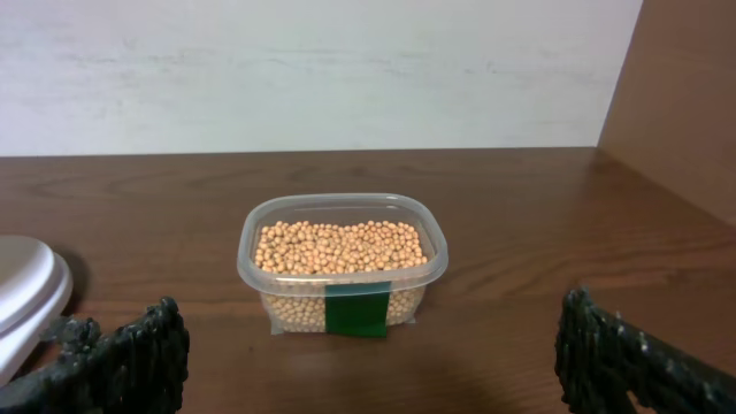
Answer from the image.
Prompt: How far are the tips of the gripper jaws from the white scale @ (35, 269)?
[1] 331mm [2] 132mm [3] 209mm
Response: [1]

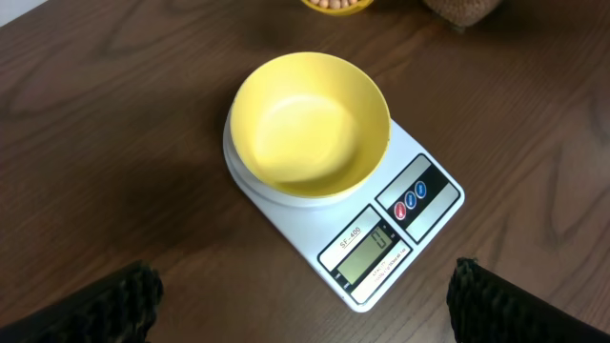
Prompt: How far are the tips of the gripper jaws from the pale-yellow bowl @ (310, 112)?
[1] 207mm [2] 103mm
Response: [1]

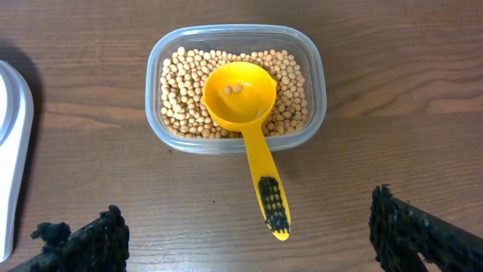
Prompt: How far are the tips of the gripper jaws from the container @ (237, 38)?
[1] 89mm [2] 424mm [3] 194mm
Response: [3]

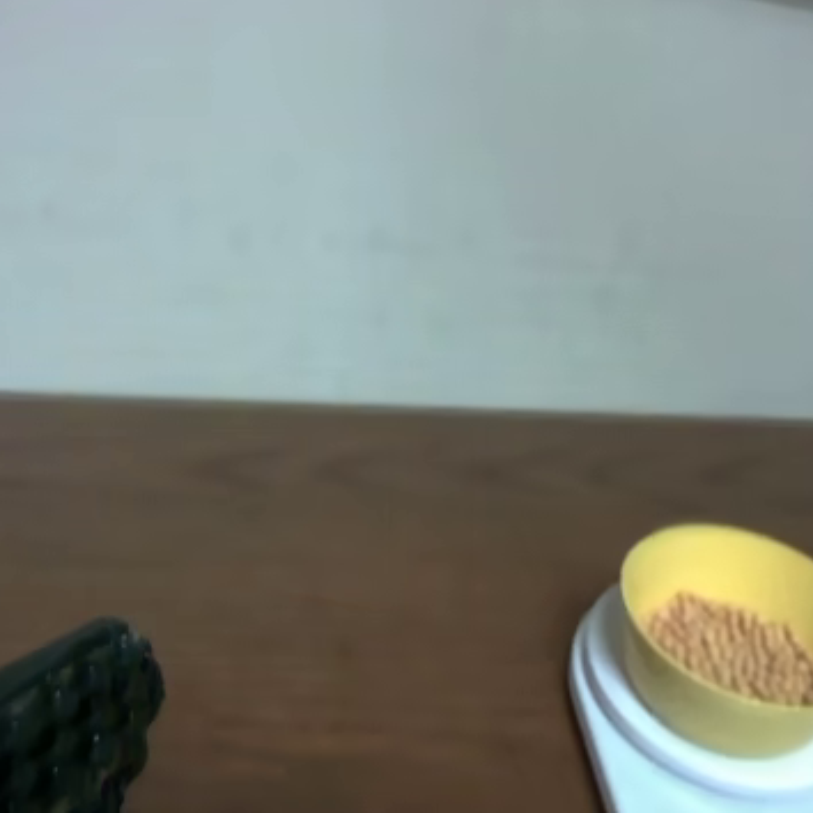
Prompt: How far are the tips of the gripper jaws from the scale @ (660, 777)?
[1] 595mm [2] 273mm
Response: [2]

